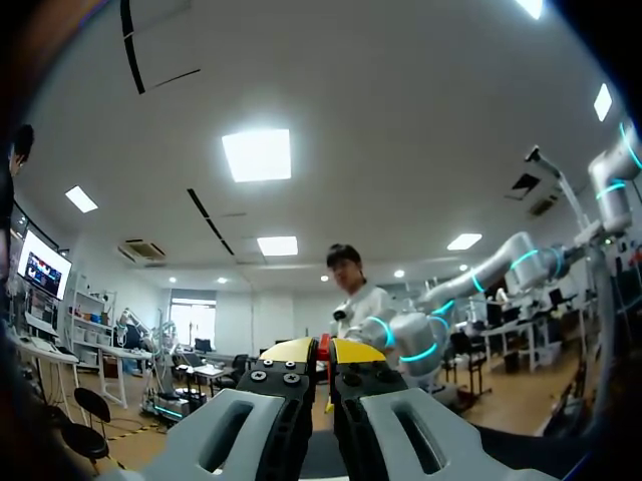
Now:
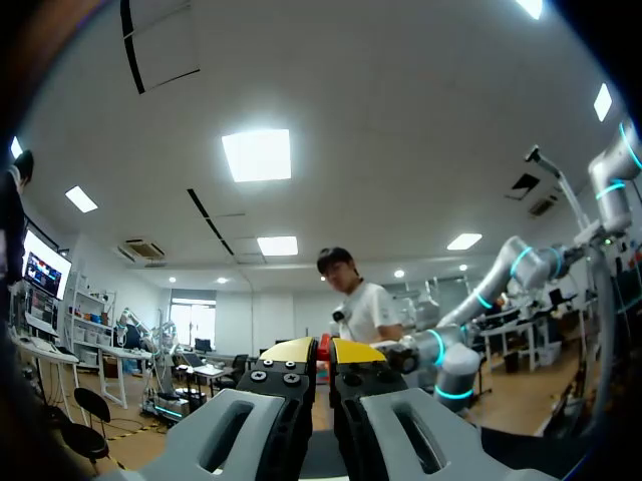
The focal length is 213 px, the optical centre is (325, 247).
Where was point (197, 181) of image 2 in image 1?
[197, 182]
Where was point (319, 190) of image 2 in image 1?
[319, 190]
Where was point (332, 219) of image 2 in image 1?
[332, 219]
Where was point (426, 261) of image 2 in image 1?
[426, 261]
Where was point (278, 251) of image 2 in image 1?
[278, 251]
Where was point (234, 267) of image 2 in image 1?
[234, 267]
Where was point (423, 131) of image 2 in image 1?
[423, 131]
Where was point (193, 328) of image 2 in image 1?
[193, 328]
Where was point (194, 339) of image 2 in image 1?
[194, 339]
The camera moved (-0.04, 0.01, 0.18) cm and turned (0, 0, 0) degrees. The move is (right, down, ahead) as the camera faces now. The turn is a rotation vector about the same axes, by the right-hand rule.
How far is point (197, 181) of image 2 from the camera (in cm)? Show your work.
In image 1: (197, 182)
Lens distortion: too large to triangulate
Estimated depth: about 186.2 cm
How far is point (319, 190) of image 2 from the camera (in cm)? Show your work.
In image 1: (319, 190)
Lens distortion: small
Without the rotation = (319, 190) rotated by (0, 0, 0) degrees = (319, 190)
Disparity in x = 319 - 319 = 0 px, too small to triangulate
Estimated depth: about 228.4 cm
